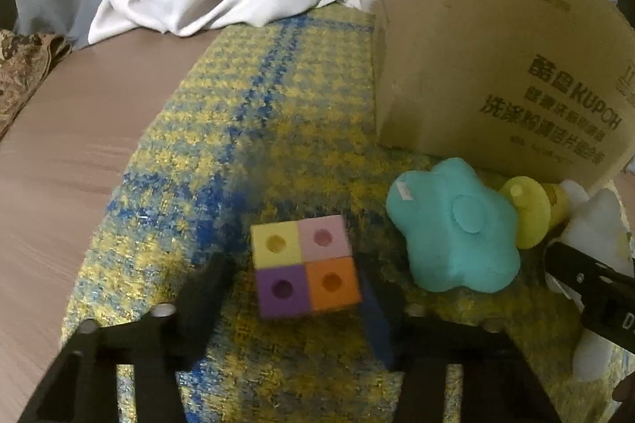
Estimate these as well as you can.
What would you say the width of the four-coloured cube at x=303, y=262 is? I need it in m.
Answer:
0.039
